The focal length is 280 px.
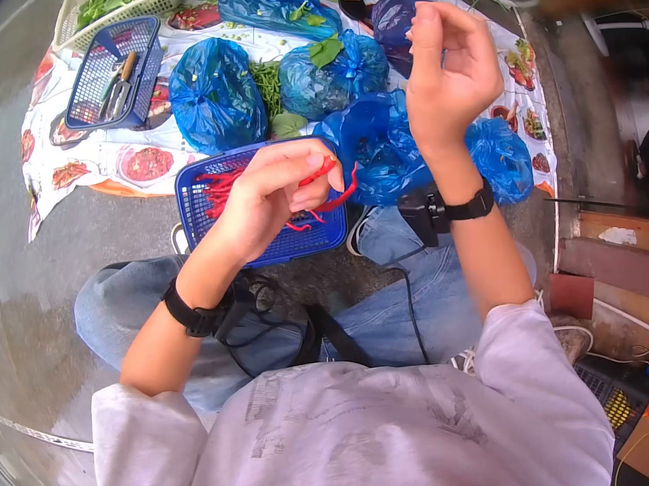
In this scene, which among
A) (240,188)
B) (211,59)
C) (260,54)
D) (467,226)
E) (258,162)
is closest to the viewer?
(240,188)

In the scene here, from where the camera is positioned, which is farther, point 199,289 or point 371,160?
point 371,160

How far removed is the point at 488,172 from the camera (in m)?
0.81

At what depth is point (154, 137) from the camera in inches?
24.48

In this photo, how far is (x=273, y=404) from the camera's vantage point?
277mm

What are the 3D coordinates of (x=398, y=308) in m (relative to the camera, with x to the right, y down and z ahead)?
(0.125, 0.111, 0.447)

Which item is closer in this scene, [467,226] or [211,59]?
[467,226]

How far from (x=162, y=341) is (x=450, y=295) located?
0.41m

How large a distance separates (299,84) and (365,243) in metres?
0.45

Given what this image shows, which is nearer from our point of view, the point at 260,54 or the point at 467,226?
the point at 467,226

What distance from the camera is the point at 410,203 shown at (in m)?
0.26

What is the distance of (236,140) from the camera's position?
632 millimetres

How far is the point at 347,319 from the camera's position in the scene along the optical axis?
0.50 m

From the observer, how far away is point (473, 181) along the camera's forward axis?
0.780 ft

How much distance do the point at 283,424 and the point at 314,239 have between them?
1.388ft

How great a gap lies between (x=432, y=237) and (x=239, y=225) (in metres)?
0.20

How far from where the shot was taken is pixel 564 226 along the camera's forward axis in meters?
1.09

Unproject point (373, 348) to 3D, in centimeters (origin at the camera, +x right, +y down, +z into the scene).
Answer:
(8.3, 18.2, 44.3)

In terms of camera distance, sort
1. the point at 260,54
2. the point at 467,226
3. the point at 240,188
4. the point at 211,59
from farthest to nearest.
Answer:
the point at 260,54 → the point at 211,59 → the point at 467,226 → the point at 240,188

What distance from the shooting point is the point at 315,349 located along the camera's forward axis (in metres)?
0.44

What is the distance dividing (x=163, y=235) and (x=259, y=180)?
61.9 centimetres

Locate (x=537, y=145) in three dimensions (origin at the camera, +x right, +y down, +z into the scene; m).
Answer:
(1.083, -0.518, 1.027)

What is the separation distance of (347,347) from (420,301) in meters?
0.15
